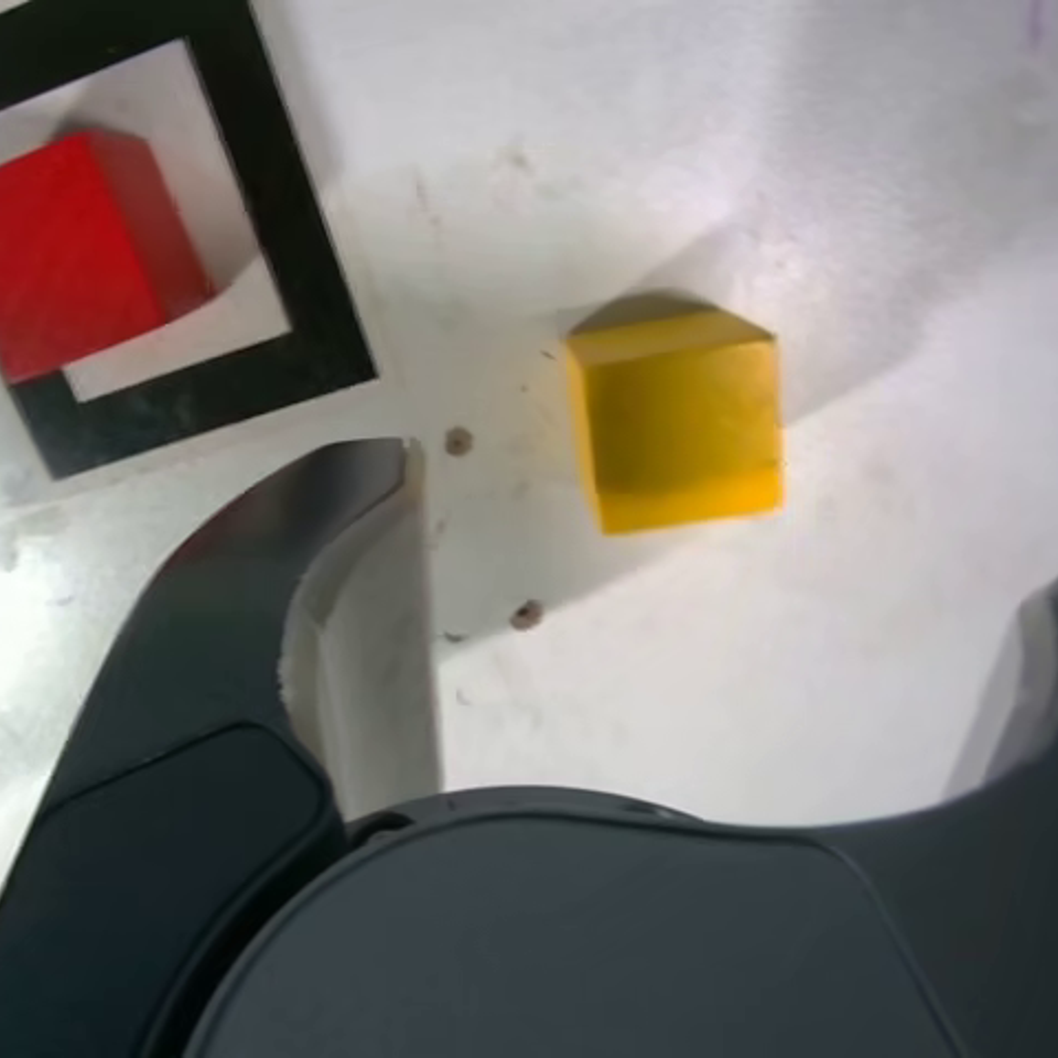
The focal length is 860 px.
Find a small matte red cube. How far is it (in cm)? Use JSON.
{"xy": [65, 247], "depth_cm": 17.5}
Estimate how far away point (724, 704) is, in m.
0.254
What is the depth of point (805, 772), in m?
0.261
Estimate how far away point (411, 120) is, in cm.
19.8
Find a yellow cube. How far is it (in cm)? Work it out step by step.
Position in the image: (677, 428)
Endpoints: (578, 435), (778, 403)
Span in the image = √((778 − 578)² + (435 − 403)²) = 203 px
Real span ≈ 4.2 cm
Distance from the camera = focal length × real span ÷ span in the image = 860 × 4.2 ÷ 203 = 17.8 cm
